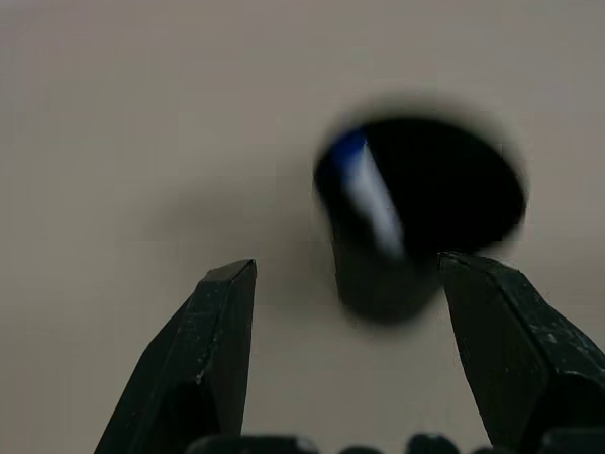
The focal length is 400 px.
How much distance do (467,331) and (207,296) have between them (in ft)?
0.191

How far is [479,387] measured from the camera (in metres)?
0.083

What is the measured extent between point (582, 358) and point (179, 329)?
67 mm

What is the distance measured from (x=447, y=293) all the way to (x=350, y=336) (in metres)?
0.103

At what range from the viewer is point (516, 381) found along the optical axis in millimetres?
69

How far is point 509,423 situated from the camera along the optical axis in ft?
0.232

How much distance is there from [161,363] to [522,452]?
0.064m

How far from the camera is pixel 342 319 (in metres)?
0.206

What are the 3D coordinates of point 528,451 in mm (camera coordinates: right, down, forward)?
(39, 39, 67)

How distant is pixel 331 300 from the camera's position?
0.699 feet

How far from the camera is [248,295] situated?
0.310ft

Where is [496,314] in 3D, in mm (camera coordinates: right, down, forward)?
(38, 17, 76)

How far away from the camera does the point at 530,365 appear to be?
2.56 inches

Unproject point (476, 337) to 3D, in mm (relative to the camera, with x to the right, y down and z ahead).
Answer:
(37, 24, 85)

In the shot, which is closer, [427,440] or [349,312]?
[427,440]

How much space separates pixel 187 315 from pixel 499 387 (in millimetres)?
60

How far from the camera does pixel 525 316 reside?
0.069m

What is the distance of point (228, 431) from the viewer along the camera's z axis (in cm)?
6.9

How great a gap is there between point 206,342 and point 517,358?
5.4cm
